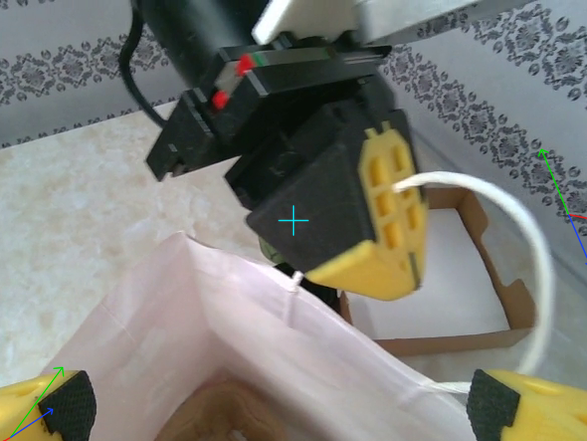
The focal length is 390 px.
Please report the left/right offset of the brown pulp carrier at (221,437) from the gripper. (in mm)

left by 57 millimeters

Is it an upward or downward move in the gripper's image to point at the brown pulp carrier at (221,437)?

down

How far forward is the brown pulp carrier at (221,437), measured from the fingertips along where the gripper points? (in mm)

186 millimeters

